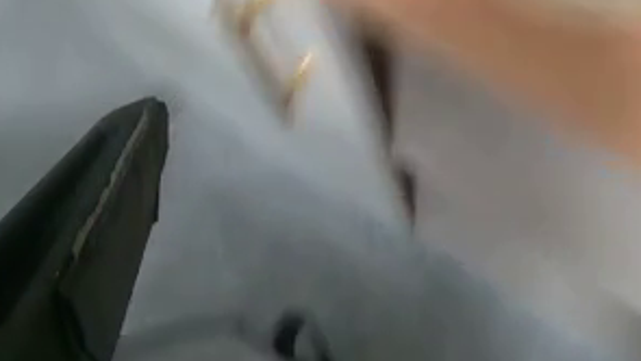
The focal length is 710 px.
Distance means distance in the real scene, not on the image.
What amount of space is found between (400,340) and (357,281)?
3.91 inches

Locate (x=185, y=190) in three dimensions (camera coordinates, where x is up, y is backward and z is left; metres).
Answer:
(-0.013, -1.092, 0.197)

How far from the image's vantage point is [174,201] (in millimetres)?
1095

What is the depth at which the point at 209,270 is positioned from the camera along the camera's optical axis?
1058 mm

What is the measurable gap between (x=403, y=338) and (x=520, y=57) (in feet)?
2.54

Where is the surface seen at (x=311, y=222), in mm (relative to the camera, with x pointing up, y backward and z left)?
(-60, -1037, 9)

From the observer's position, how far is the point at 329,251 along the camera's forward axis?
3.359 feet

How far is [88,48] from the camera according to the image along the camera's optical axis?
900mm

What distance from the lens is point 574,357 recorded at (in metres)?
0.91

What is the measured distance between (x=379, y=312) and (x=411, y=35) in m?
0.77

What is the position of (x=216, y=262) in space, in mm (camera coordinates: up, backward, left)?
(-116, -1059, 146)

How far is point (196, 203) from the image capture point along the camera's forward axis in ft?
3.56

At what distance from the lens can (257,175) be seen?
3.522ft

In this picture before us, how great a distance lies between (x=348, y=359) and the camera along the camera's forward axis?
0.99 m

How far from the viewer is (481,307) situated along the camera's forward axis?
955 mm
